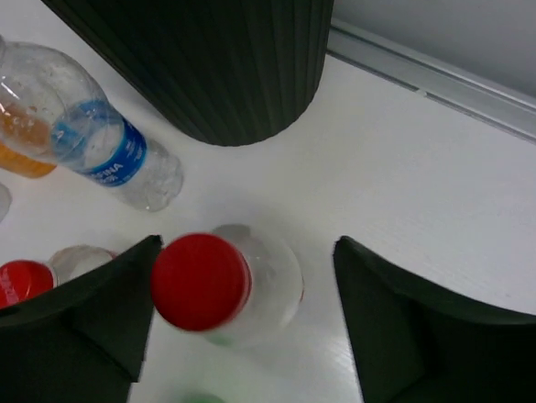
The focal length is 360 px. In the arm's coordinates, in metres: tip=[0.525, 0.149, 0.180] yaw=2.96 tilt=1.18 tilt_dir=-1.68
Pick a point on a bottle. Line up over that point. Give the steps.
Bottle: at (229, 284)
Going straight down, the gripper lands at: (284, 280)
Gap right in the picture ≈ 0.000 m
Gap up in the picture ≈ -0.017 m
Picture right, in the arm's axes = (cos(yaw), sin(yaw)) = (cos(2.96), sin(2.96)) = (-0.984, 0.181)
Picture up, in the arm's axes = (-sin(yaw), cos(yaw)) = (-0.181, -0.984)
Move = gap right × picture right + gap up × picture up = 0.000 × (-0.984, 0.181) + (-0.017) × (-0.181, -0.984) = (0.003, 0.017) m
Target = tip + move = (0.525, 0.149) + (0.003, 0.017) = (0.528, 0.166) m
Length of the move = √(0.003² + 0.017²) = 0.017 m
Already lined up (within 0.02 m)? 0.017 < 0.02, so yes
